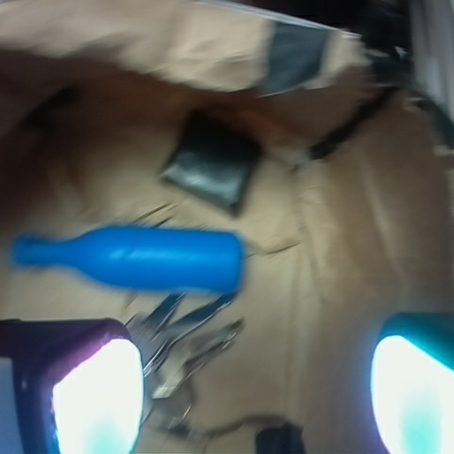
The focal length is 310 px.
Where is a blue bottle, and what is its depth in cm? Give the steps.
Position in the image: (130, 257)
Endpoints: (12, 250), (242, 264)
Span in pixels = √((242 − 12)² + (264 − 250)²) = 230 px
Physical span ≈ 11.3 cm
Depth = focal length × physical span ÷ span in pixels = 310 × 11.3 ÷ 230 = 15.2 cm
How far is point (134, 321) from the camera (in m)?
0.166
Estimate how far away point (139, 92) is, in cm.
17.5
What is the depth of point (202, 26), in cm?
9.3
